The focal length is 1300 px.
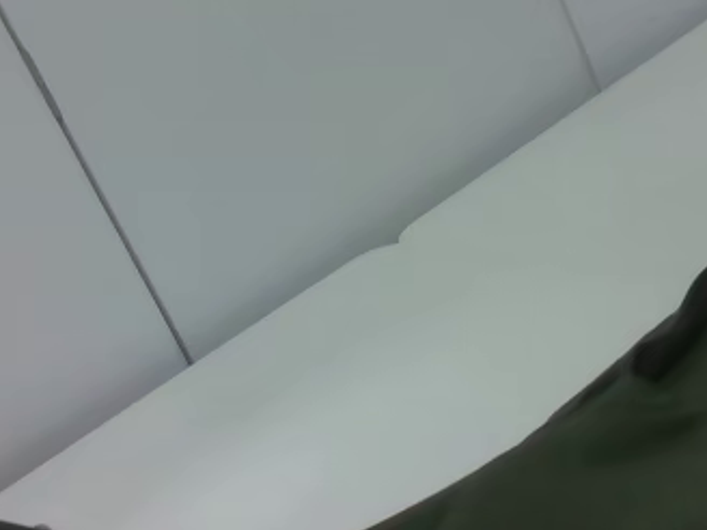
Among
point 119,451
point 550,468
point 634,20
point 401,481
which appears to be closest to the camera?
point 550,468

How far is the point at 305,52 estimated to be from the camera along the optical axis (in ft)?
2.956

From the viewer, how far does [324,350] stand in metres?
0.782

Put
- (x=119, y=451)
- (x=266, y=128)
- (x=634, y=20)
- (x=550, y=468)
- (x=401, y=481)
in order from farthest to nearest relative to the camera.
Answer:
(x=634, y=20)
(x=266, y=128)
(x=119, y=451)
(x=401, y=481)
(x=550, y=468)

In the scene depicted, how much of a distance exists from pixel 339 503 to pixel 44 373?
0.308 meters

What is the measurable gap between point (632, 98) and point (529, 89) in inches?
3.28

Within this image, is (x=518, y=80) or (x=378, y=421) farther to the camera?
(x=518, y=80)

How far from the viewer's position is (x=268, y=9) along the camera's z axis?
0.884 meters

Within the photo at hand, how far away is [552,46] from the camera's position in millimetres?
1001

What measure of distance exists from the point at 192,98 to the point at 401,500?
380 millimetres

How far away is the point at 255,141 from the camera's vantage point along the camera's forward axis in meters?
0.892

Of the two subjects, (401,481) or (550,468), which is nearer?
(550,468)

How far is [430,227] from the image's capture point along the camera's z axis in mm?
897

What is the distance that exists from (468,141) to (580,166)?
12.9 cm

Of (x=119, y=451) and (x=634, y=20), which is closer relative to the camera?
(x=119, y=451)

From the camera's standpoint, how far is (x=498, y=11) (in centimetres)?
97.3

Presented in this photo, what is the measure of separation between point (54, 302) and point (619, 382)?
1.380 feet

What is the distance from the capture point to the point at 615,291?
26.43 inches

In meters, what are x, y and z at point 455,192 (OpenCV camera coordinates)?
(0.076, -0.054, 0.971)

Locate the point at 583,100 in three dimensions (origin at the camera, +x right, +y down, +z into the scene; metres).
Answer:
(0.179, -0.129, 1.021)

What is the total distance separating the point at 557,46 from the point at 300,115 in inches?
8.90

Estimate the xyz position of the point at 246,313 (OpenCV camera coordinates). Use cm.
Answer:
(-7.4, 3.4, 90.5)

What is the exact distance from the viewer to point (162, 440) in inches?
30.37
